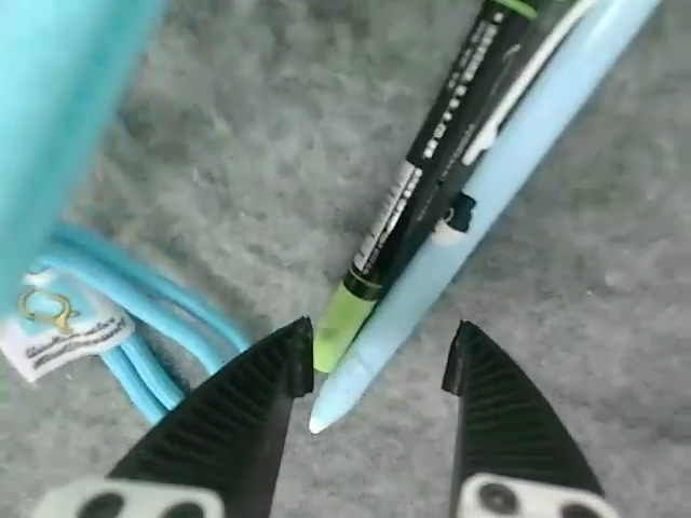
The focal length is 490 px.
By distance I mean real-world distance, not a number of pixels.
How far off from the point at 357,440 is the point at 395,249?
2.70 inches

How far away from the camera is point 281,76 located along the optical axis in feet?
0.359

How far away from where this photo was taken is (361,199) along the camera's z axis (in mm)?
120

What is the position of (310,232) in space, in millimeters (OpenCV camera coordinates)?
(-12, -7, 124)

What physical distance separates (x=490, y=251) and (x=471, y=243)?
0.013 metres

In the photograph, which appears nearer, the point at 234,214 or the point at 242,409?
the point at 242,409

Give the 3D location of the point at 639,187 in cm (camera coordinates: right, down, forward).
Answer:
(6.9, -1.8, 11.9)

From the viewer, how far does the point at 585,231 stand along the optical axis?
12.4 centimetres

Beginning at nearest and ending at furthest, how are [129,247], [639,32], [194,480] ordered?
[194,480]
[639,32]
[129,247]

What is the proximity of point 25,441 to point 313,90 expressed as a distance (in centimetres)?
14.2

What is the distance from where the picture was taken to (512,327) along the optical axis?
0.442 ft

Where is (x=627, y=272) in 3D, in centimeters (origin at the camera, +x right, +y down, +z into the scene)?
(7.1, 0.3, 12.8)

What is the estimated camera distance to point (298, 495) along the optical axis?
16.2cm

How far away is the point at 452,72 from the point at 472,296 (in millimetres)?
58

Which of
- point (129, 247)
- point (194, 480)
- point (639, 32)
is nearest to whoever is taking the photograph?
point (194, 480)

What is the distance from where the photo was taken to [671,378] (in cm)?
14.1

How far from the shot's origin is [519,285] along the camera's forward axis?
0.130 meters

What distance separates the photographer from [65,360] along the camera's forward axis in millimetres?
141

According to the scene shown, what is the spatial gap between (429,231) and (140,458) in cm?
7.5

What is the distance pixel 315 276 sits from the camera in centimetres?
12.9

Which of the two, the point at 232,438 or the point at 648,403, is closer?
the point at 232,438

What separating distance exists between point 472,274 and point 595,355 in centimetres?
4.5
